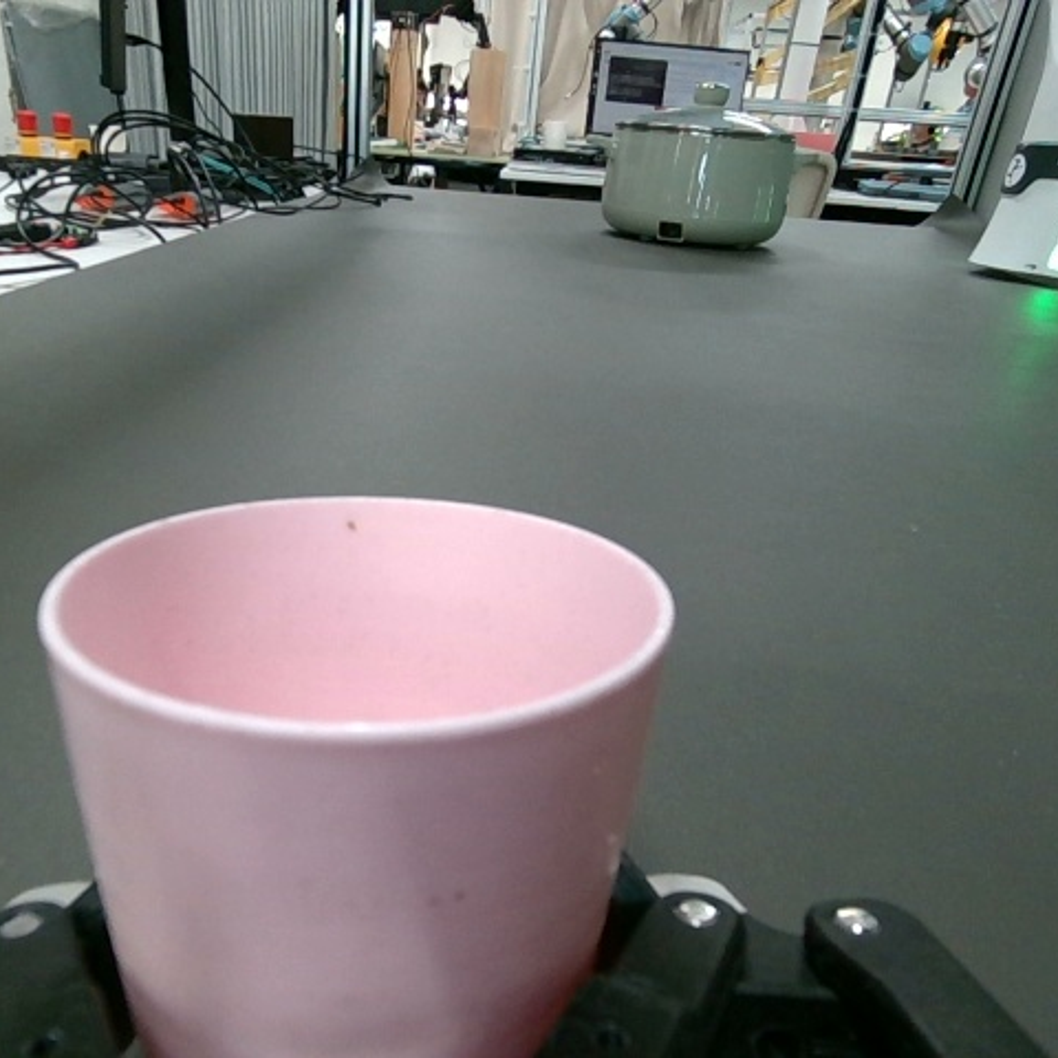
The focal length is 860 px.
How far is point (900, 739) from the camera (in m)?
0.22
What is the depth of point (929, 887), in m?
0.17
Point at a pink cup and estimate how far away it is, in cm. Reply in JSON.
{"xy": [406, 805], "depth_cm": 9.2}
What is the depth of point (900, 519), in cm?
34.6
